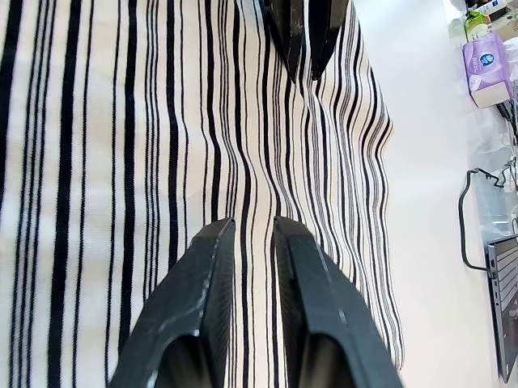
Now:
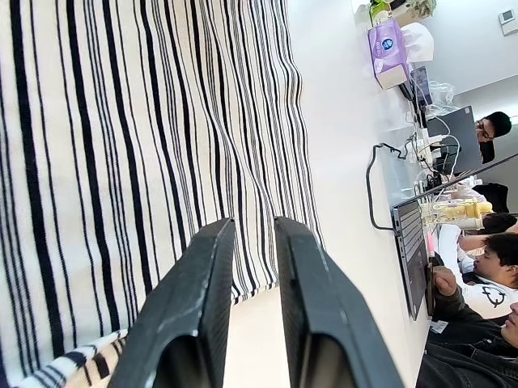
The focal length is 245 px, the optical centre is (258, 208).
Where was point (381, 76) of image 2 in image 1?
[477, 94]
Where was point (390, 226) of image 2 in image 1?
[484, 266]
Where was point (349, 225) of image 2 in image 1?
[437, 261]
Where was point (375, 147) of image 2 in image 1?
[470, 173]
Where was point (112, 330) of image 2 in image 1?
hidden
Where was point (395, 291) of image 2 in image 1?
[485, 345]
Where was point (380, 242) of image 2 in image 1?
[472, 285]
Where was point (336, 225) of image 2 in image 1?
[423, 260]
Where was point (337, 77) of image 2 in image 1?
[430, 95]
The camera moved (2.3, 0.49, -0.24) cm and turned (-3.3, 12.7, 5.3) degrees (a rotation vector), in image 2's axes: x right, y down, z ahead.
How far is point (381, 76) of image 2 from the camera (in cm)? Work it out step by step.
Match in image 1: (477, 94)
Lens distortion: small
With the camera's turn undone = (477, 94) rotated by (3.3, -12.7, -5.3) degrees = (389, 79)
Parallax in x = 389 - 381 = 8 px, too small to triangulate
Depth: about 60.2 cm
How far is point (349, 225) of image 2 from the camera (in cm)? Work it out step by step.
Match in image 1: (437, 261)
Lens distortion: small
With the camera's turn undone = (437, 261) rotated by (3.3, -12.7, -5.3) degrees = (366, 229)
Parallax in x = 366 - 349 = 17 px
Pixels from centre = 366 - 258 = 108 px
Depth = (focal length * move right - pixels from centre * move ahead) / parallax = (245 * 2.3 - 108 * (-0.24)) / 17 = (563.5 - (-25.92)) / 17 = 589.42 / 17 = 34.7 cm
